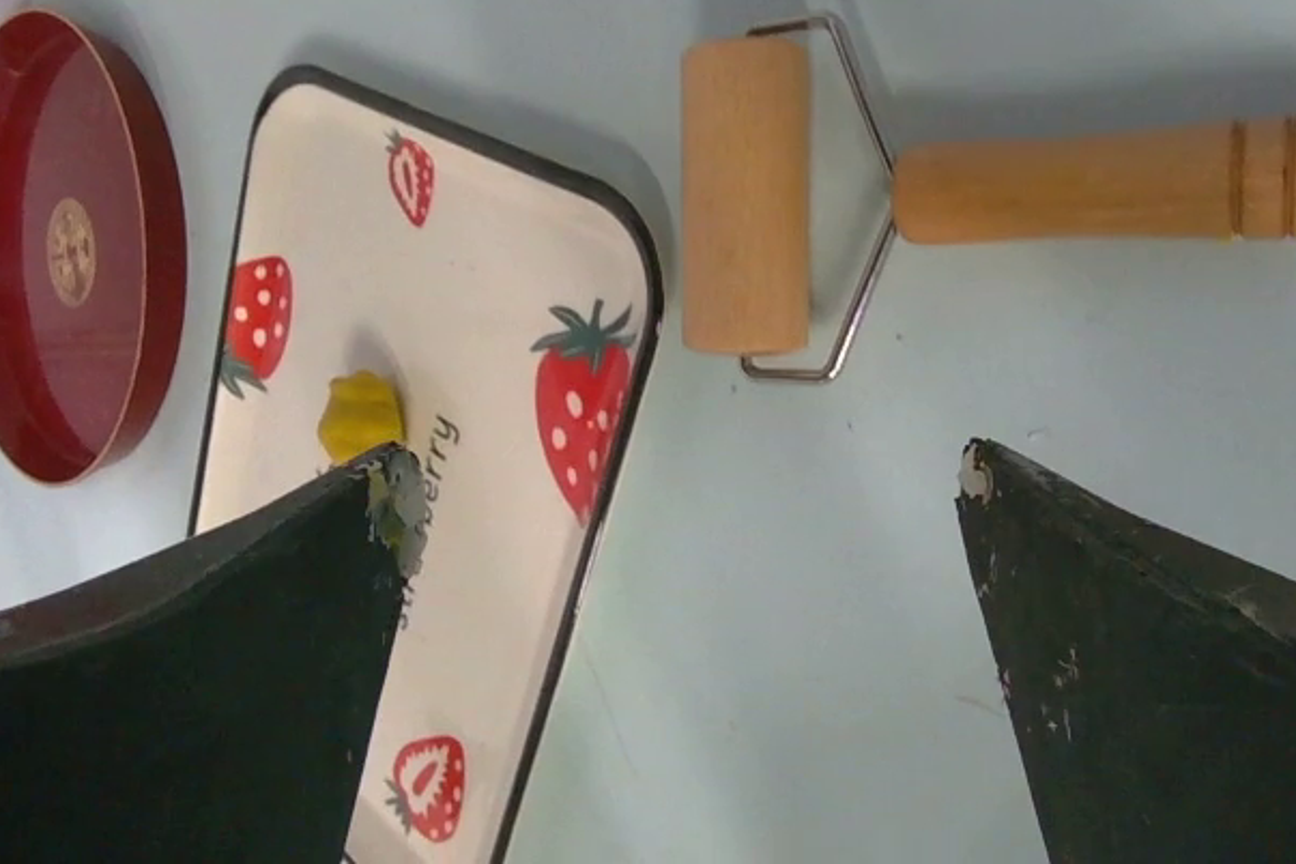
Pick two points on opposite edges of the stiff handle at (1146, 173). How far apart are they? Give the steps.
Physical size ≈ 2.6 cm
Edge pixels: (1144, 132), (1150, 235)
Apparent size = √((1150 − 1144)² + (235 − 132)²) = 103 px
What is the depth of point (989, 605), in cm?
13.7
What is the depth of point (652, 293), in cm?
32.6
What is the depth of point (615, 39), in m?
0.341
